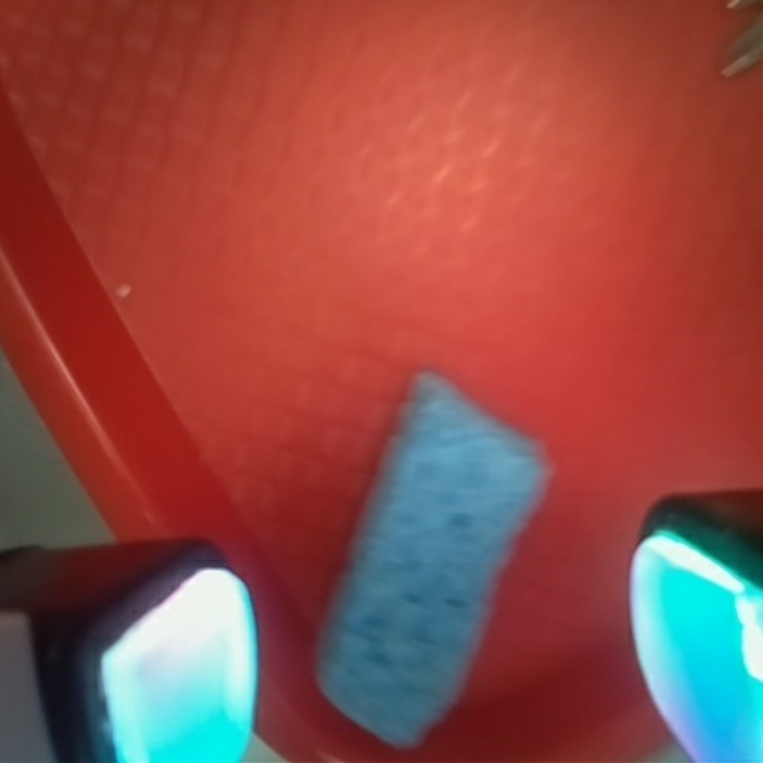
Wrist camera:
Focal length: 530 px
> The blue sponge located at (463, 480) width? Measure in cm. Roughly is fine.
About 3 centimeters
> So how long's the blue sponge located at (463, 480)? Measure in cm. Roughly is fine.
About 7 centimeters
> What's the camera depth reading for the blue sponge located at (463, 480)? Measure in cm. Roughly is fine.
About 10 centimeters
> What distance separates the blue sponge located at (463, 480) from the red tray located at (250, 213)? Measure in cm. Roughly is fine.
About 7 centimeters
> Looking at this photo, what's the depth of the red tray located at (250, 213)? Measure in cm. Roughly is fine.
About 11 centimeters
